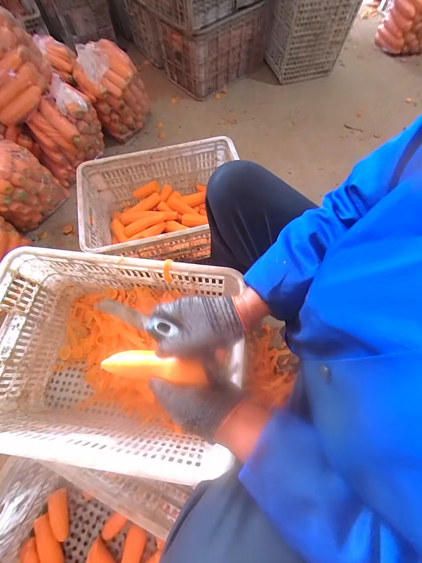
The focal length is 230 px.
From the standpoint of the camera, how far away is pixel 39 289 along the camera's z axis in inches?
27.36

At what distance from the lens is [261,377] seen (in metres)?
0.746

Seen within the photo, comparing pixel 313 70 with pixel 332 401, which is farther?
pixel 313 70

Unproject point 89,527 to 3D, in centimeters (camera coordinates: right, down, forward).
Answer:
(-33.0, 66.9, 63.1)

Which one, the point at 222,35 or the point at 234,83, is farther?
the point at 234,83

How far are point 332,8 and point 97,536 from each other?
2.268 metres

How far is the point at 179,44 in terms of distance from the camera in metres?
1.236

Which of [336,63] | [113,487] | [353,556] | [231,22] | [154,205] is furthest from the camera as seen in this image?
[336,63]

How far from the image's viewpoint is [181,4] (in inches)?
44.43

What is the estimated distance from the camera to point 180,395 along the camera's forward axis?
0.967ft

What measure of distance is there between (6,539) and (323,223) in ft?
3.141

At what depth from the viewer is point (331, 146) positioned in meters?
1.127

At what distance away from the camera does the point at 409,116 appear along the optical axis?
1.110 meters

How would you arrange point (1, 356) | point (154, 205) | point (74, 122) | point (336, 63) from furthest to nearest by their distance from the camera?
point (336, 63) > point (74, 122) > point (154, 205) > point (1, 356)

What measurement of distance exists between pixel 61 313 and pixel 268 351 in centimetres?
71.0

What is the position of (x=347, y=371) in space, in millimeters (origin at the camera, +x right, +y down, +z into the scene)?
(137, 90, 232)

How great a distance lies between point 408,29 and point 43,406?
2339mm

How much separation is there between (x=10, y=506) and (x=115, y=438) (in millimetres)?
257

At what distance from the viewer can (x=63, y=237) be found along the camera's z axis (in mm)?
1007

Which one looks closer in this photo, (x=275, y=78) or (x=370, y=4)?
(x=275, y=78)

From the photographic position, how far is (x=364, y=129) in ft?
3.828

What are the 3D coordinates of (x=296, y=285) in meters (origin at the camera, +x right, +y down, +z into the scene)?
(0.112, 0.006, 0.306)

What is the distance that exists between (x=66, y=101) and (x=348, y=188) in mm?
1118
